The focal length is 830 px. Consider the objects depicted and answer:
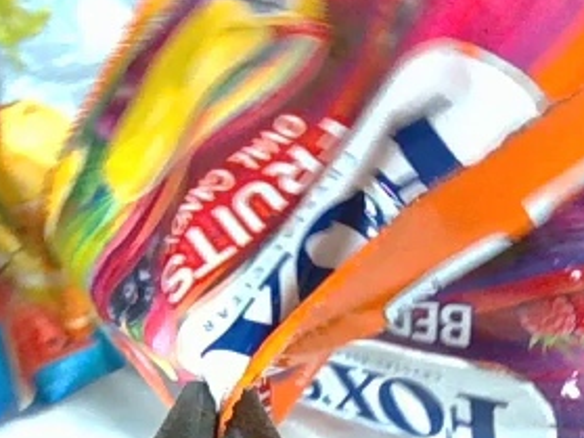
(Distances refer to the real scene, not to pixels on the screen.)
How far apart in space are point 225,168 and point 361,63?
3.2cm

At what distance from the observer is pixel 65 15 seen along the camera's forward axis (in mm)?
242

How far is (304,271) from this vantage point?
0.149 metres

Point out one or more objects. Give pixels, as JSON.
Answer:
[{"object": "orange-edged packet", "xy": [526, 156]}]

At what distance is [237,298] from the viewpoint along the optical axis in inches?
5.93

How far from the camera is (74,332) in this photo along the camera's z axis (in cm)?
23.9

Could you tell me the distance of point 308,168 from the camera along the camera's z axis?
0.154 meters

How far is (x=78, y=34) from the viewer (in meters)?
0.242

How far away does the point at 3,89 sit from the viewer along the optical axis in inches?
9.19

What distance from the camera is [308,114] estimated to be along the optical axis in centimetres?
15.6

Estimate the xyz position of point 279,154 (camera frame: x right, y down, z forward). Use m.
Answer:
(-0.003, -0.012, 0.157)

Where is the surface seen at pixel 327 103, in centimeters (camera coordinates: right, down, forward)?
(0.6, -2.1, 15.6)
